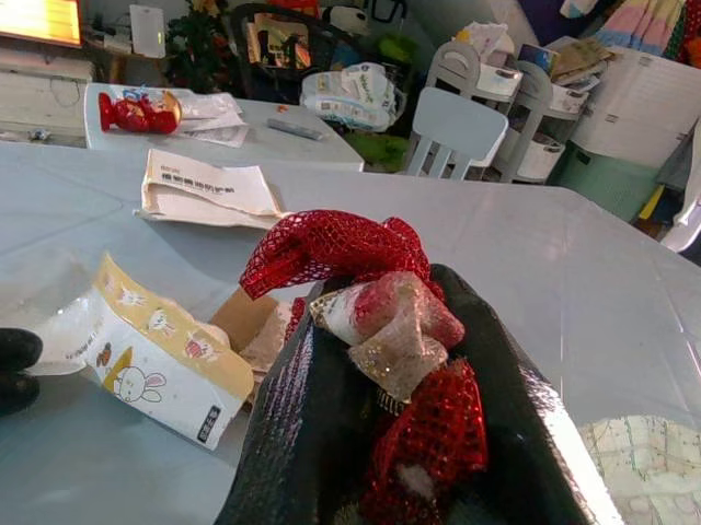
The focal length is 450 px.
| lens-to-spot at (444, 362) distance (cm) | 6 |
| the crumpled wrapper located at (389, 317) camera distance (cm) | 6 |
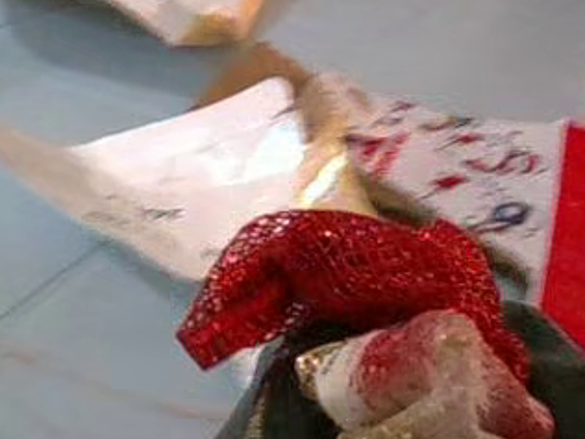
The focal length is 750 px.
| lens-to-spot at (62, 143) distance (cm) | 24 |
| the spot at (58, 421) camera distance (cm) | 15 |
